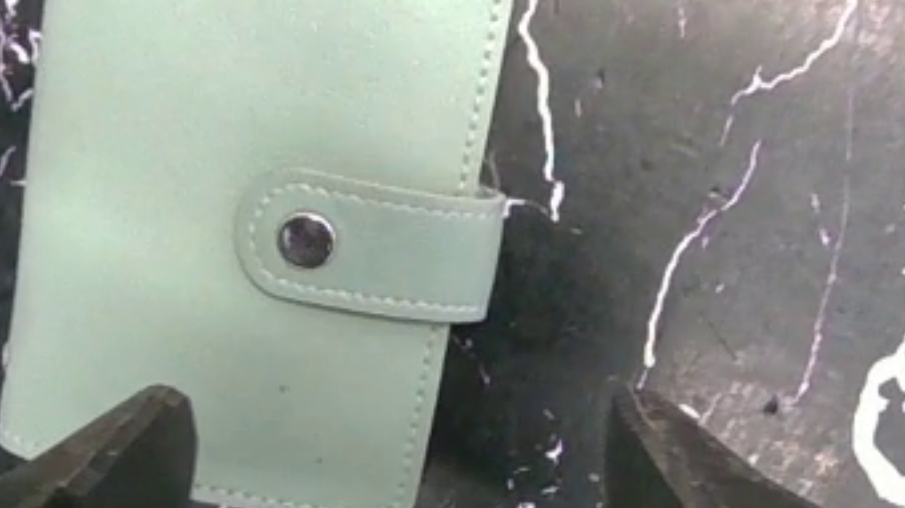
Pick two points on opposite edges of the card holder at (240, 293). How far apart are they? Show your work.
True size ≈ 8.2 cm
Edge pixels: (27, 160), (506, 213)
Size in the image = √((506 - 27)² + (213 - 160)²) = 482 px
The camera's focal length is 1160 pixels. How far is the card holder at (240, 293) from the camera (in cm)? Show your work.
Distance from the camera = focal length · true size / size in the image = 1160 · 8.2 / 482 = 19.7 cm
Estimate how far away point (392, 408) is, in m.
0.201
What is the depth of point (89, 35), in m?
0.189
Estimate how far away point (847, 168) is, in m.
0.200
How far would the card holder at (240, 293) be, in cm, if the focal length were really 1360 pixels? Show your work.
Distance from the camera = focal length · true size / size in the image = 1360 · 8.2 / 482 = 23.1 cm
